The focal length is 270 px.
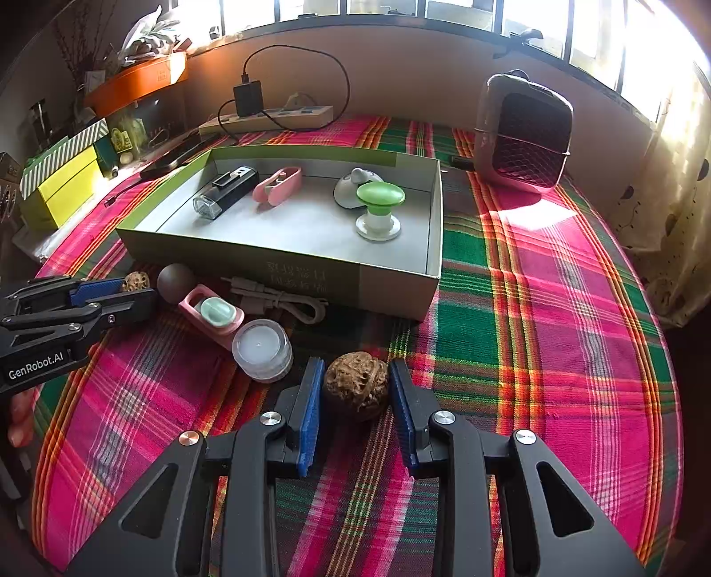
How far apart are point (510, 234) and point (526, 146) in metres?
0.114

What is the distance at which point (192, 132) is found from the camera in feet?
1.444

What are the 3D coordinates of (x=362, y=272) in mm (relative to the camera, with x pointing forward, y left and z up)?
(128, -4, 12)

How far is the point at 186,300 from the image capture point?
131 millimetres

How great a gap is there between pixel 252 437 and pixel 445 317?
0.119m

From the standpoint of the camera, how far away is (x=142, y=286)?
0.136 m

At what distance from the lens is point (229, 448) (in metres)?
0.067

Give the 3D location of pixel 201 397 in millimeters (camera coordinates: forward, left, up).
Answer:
(117, 78, -51)

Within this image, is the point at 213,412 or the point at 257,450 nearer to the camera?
the point at 257,450

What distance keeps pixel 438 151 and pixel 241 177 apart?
0.845ft

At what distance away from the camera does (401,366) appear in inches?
4.26

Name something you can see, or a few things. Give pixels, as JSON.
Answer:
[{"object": "small clear jar", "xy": [262, 348]}]

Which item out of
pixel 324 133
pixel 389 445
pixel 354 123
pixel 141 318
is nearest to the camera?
pixel 389 445

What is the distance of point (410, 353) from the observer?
0.136 metres

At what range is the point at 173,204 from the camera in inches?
8.43

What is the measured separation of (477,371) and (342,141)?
1.067 feet

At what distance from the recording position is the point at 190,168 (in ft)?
0.723

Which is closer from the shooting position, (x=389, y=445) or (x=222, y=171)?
(x=389, y=445)
